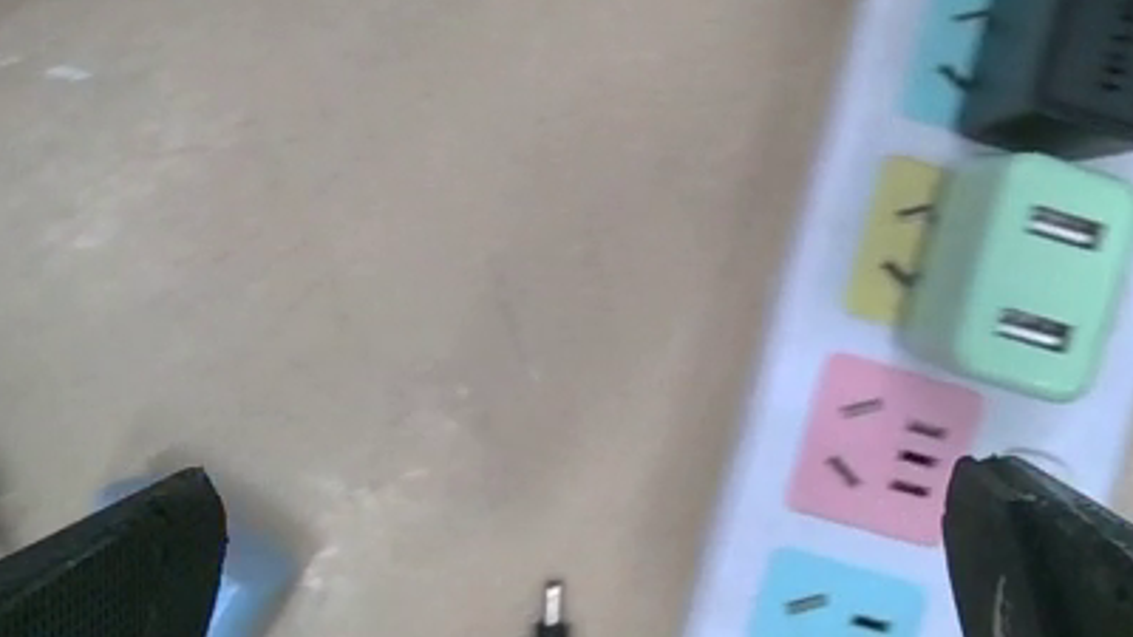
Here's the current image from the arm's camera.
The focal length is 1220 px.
**Question:** After a quarter turn clockwise of the image, which of the plug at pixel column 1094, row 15 or the green USB charger lies closer to the right edge?
**Answer:** The plug

**Question:** If the green USB charger were shoved to the right across the picture, would it head toward the edge or the middle?
**Answer:** The edge

